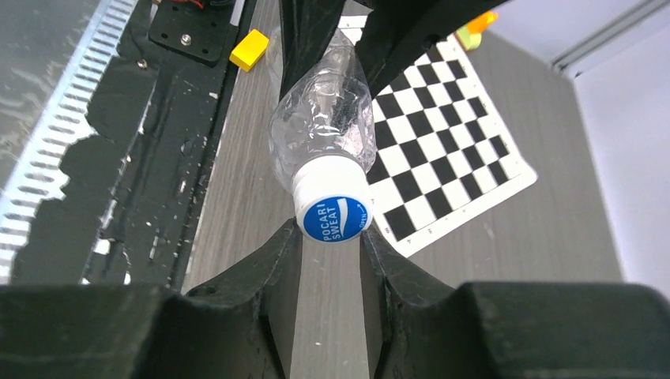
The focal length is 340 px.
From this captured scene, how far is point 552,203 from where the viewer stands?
0.570 metres

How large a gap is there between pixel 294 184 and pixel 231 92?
27.2 centimetres

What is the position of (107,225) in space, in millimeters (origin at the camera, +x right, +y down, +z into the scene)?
(-185, 28, 274)

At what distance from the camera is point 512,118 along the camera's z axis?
601 mm

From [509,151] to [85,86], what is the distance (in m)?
0.570

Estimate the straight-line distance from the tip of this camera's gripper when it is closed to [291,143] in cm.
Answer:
4.1

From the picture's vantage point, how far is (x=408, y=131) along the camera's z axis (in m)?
0.468

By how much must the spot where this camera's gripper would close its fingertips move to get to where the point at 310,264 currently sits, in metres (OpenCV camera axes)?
(-0.024, 0.057, 0.193)

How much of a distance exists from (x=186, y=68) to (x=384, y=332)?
14.14 inches

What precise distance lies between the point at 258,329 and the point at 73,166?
0.289 metres

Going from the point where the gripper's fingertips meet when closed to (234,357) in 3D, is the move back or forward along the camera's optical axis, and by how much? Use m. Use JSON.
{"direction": "back", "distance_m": 0.090}

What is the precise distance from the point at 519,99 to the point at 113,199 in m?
0.658

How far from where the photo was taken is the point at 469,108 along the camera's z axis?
0.550m

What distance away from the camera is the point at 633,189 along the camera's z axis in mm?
633

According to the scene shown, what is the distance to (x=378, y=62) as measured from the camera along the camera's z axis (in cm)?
16.9

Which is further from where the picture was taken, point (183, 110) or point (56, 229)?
point (183, 110)

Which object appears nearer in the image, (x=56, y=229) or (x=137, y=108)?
(x=56, y=229)

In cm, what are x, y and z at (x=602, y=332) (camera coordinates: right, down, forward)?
(2.5, 1.3, 3.2)

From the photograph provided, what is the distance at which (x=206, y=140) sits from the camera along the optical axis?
1.105 ft

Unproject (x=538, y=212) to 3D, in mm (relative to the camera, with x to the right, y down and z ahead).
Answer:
(323, 34, 544)

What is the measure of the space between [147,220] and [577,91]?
90.3 cm

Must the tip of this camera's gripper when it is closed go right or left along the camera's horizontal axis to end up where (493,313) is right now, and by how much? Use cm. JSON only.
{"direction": "right", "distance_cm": 1.8}

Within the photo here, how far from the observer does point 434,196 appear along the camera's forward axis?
1.475ft

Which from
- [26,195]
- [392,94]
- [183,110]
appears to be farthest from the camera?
[392,94]

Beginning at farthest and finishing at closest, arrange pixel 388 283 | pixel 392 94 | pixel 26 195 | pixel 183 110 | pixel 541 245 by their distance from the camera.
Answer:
pixel 541 245
pixel 392 94
pixel 183 110
pixel 26 195
pixel 388 283

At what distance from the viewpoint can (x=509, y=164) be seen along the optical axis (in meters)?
0.548

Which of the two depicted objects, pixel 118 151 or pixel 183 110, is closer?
pixel 118 151
